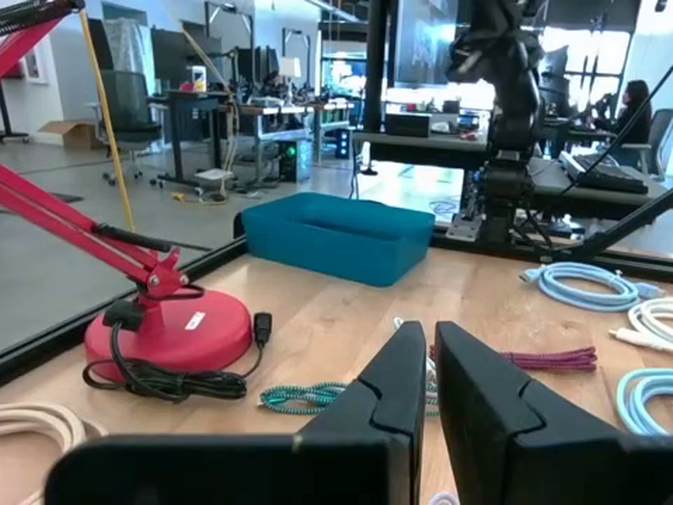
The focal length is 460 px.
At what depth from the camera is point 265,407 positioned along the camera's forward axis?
1.238 feet

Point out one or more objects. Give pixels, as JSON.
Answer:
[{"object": "light-blue cables", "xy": [590, 285]}]

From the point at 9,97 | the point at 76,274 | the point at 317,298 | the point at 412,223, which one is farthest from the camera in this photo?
the point at 9,97

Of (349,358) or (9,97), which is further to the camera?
(9,97)

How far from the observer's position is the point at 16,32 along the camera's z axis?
30.2cm

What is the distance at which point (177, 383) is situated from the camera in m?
0.373

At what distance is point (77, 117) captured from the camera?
3076mm

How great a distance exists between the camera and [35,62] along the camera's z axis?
115.06 inches

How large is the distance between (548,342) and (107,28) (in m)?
2.683

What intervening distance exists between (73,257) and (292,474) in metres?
2.783

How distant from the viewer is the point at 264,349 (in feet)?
1.506

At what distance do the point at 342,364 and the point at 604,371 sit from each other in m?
0.262

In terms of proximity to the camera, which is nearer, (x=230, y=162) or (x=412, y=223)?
(x=412, y=223)

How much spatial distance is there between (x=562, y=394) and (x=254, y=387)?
277 mm

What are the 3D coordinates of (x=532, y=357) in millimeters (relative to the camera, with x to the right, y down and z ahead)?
(195, 104, 432)

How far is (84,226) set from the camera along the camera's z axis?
1.174 feet

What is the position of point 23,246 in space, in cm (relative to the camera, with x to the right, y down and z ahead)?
(-167.1, -3.3, 261.0)

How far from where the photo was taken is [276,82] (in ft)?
9.332
